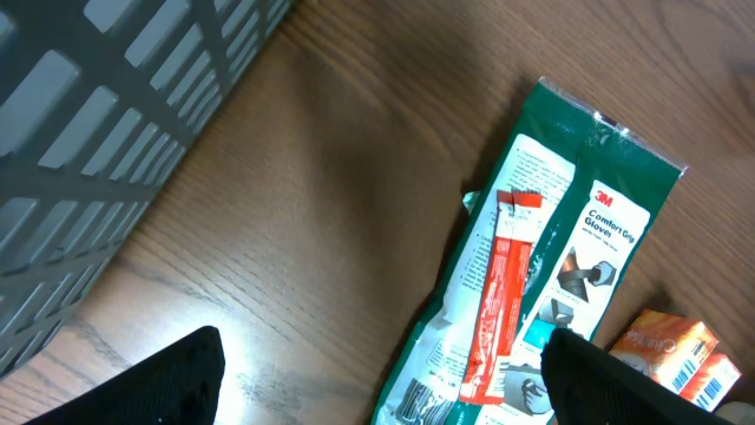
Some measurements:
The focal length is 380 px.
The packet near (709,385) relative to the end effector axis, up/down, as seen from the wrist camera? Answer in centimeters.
down by 16.9

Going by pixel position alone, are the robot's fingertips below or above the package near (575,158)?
below

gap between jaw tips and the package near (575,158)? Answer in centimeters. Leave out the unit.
24.0

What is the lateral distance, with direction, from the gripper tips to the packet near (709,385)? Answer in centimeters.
right by 24.7

